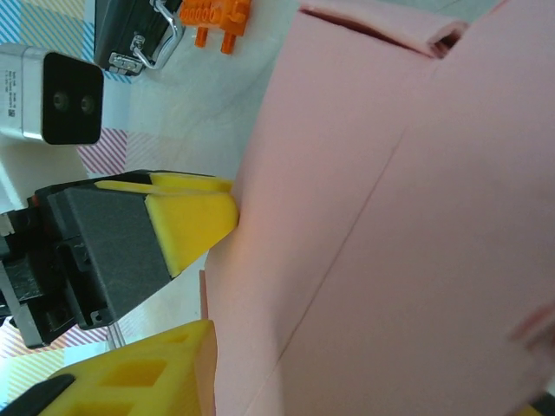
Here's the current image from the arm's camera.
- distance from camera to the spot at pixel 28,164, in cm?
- Somewhere near 17.0 cm.
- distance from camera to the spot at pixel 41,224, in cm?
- Somewhere near 15.2 cm.
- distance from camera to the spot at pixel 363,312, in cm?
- Somewhere near 8.7 cm.
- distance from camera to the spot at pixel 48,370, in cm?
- Somewhere near 65.4 cm.
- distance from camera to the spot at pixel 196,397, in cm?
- Somewhere near 7.4 cm.
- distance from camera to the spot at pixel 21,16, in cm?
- Somewhere near 53.1 cm.
